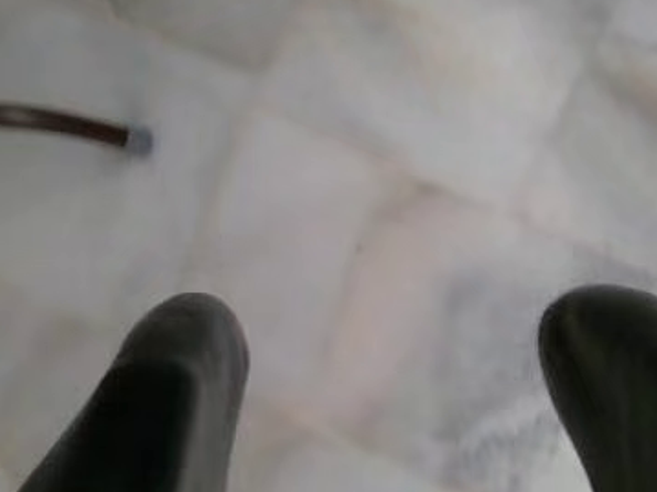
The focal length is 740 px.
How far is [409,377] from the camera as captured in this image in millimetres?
629

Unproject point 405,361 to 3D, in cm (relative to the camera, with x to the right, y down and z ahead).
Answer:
(6.6, 10.1, 63.2)

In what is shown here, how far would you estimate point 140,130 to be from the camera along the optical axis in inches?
28.13

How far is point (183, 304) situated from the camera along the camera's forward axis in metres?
0.09

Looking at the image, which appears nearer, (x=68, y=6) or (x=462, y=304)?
(x=462, y=304)

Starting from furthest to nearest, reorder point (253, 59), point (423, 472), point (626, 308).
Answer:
point (253, 59)
point (423, 472)
point (626, 308)

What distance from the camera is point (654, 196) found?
0.67m

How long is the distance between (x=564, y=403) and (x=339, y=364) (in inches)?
21.32

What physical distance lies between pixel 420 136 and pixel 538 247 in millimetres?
146

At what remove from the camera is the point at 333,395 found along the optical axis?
62.5cm

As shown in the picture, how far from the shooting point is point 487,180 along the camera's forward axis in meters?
0.67

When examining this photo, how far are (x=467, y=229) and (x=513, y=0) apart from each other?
0.760 ft

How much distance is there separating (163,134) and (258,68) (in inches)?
4.42

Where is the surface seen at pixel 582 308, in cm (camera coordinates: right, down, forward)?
(3.3, 0.8, 9.7)

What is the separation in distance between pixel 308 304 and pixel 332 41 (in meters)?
0.26

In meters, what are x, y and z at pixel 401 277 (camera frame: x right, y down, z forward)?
(0.064, 0.029, 0.651)

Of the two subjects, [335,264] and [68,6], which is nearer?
[335,264]

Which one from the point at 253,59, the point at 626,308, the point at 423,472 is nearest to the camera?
the point at 626,308

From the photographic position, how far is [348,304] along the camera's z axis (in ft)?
2.12

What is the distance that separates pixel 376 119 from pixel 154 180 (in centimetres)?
21.5

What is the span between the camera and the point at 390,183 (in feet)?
2.21

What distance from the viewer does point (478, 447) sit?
0.61 meters
